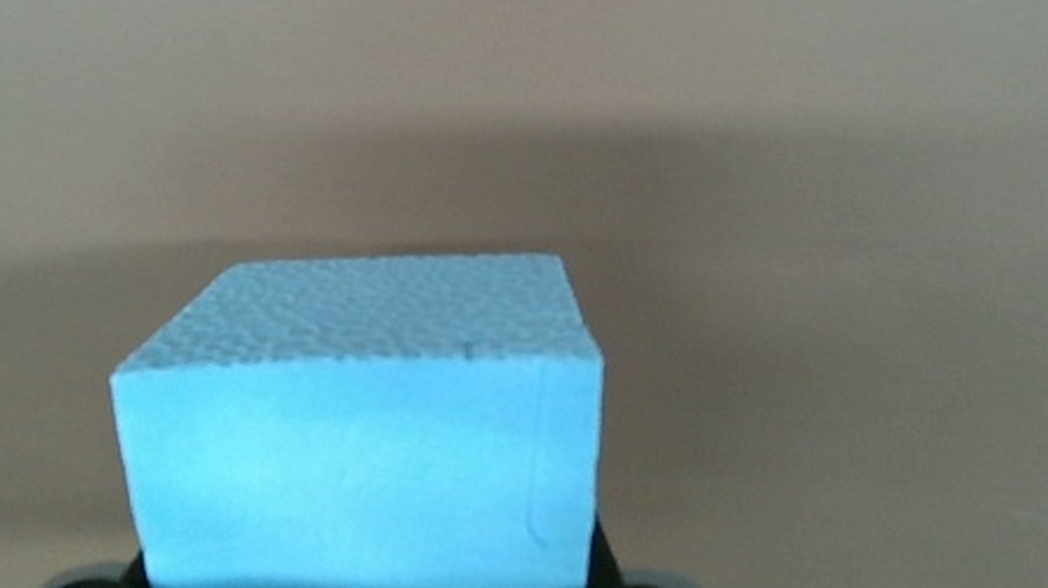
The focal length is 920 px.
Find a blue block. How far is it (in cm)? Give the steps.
Pixel: (359, 438)
Edges: (133, 502), (593, 502)
Span in the image = 593 - 133 = 460 px
True span ≈ 5.8 cm
Distance = focal length · true span / span in the image = 920 · 5.8 / 460 = 11.6 cm
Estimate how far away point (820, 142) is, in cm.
23.4
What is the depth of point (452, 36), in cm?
21.9
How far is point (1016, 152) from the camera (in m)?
0.240
